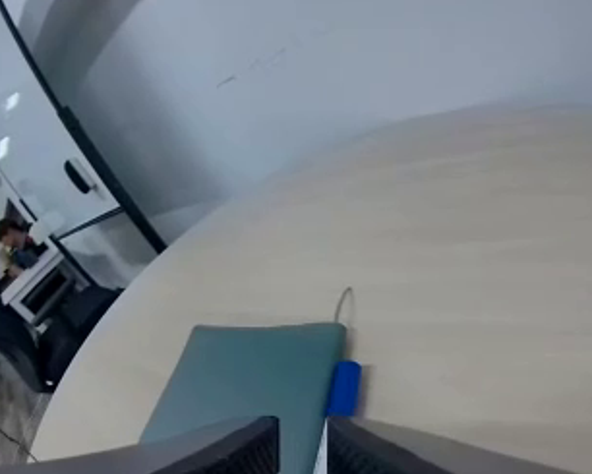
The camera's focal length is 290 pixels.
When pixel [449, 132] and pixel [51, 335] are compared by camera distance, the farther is pixel [51, 335].
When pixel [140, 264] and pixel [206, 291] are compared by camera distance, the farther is pixel [140, 264].
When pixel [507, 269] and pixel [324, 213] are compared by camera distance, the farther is pixel [324, 213].
